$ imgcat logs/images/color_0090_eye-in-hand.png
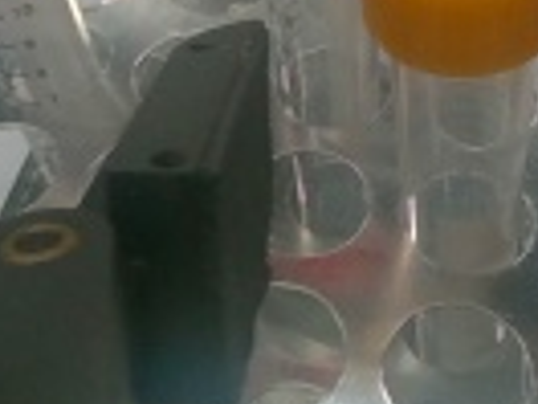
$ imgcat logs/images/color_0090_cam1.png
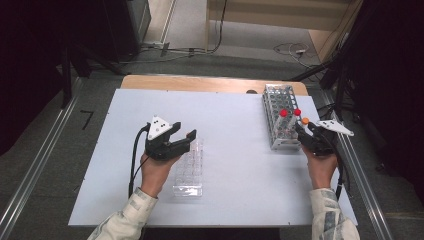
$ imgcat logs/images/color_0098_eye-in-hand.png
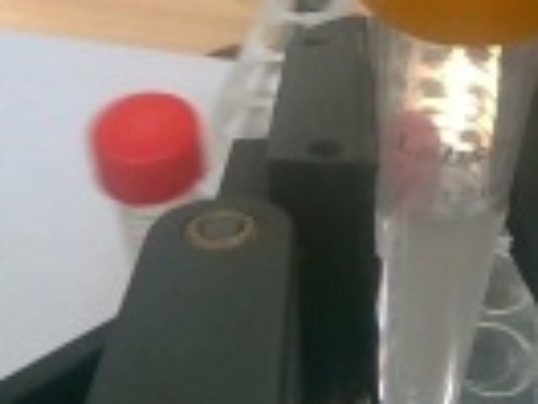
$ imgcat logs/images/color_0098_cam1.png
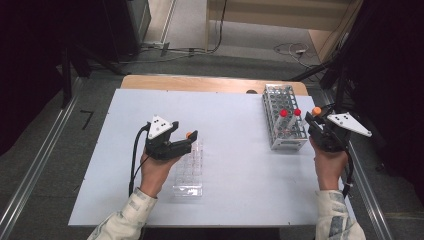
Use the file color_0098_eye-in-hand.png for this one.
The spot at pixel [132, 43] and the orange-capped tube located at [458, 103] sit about forty centimetres from each other.
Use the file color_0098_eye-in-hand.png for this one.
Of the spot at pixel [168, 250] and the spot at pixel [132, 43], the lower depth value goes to the spot at pixel [168, 250].
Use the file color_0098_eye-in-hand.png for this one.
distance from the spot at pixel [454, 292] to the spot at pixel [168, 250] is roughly four centimetres
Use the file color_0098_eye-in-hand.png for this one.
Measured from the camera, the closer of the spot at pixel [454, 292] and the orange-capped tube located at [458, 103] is the orange-capped tube located at [458, 103].
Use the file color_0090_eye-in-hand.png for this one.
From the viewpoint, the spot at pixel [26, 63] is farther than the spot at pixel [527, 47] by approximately five centimetres.
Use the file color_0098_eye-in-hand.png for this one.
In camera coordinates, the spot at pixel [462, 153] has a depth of eight centimetres.
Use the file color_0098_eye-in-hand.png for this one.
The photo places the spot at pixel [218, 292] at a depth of seven centimetres.
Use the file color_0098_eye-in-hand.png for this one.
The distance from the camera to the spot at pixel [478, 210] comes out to nine centimetres.
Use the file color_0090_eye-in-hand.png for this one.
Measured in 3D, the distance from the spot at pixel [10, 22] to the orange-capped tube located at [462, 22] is eight centimetres.
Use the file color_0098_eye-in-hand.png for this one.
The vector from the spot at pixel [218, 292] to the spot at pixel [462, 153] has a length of three centimetres.
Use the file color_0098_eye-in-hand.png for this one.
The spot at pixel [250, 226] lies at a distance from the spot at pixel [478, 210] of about three centimetres.
